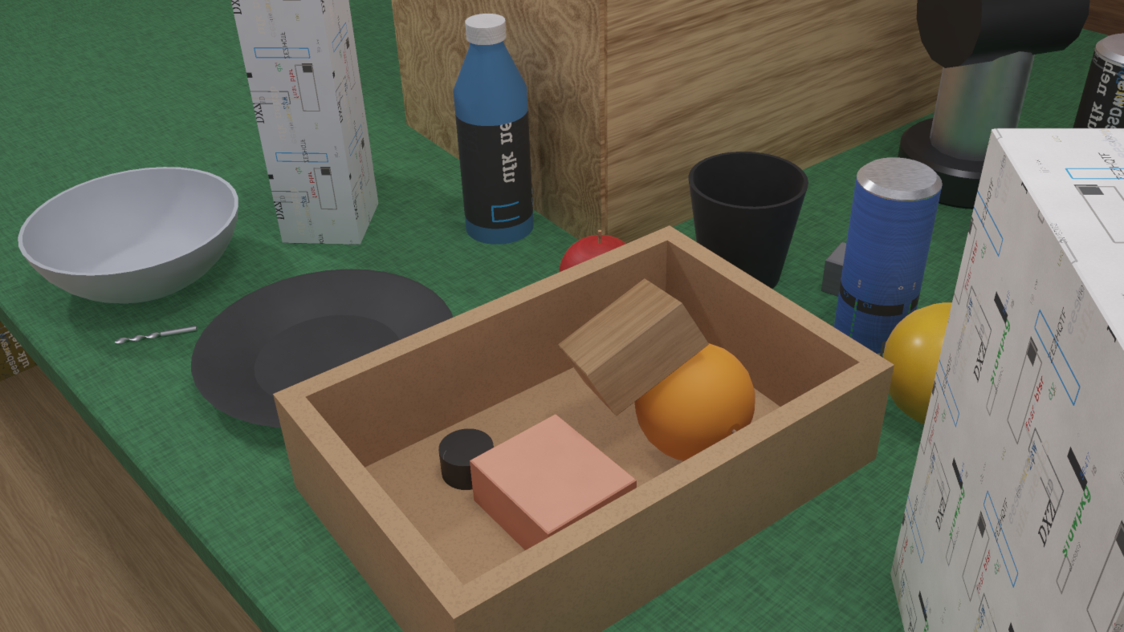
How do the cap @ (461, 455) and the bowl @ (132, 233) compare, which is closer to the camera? the cap
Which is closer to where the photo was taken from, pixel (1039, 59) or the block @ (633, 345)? the block @ (633, 345)
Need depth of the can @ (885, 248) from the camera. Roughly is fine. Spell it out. sixty-nine centimetres
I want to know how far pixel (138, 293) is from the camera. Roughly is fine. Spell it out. seventy-nine centimetres
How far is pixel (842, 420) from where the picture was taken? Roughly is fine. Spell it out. sixty-two centimetres
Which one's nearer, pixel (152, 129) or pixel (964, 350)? pixel (964, 350)
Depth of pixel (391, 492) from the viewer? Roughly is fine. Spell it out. sixty-five centimetres
